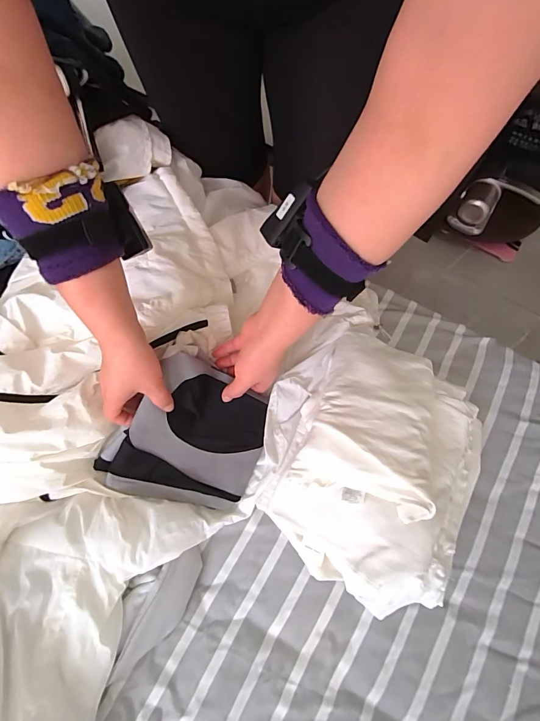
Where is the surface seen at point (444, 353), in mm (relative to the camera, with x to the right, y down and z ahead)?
(277, -11, 578)

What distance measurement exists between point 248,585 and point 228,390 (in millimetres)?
247

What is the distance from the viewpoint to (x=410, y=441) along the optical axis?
413mm

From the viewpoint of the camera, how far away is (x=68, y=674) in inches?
15.13

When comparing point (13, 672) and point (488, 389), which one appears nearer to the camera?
point (13, 672)

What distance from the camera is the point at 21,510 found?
0.416 metres

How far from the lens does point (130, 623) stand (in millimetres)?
412

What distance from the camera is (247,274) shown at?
0.549 meters

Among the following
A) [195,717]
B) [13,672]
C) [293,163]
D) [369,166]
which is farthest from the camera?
[293,163]

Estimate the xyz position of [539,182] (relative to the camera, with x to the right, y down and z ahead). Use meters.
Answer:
(0.905, -0.598, 1.220)

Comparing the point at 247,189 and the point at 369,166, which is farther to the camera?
the point at 247,189

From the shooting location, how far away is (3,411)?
405 mm

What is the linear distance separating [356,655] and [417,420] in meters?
0.286

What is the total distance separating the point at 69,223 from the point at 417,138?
270mm

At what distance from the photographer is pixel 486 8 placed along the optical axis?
172 millimetres

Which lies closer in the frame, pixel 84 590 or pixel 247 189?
pixel 84 590

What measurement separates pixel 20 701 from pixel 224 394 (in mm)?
355

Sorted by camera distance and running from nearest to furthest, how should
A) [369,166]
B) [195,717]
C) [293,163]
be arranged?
[369,166]
[195,717]
[293,163]

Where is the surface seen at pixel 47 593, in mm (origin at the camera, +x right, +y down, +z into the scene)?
(-240, 251, 392)

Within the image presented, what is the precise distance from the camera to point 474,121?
220 mm

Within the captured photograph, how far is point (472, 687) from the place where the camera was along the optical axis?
414mm

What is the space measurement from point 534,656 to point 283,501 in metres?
0.338

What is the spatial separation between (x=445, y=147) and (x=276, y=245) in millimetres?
177
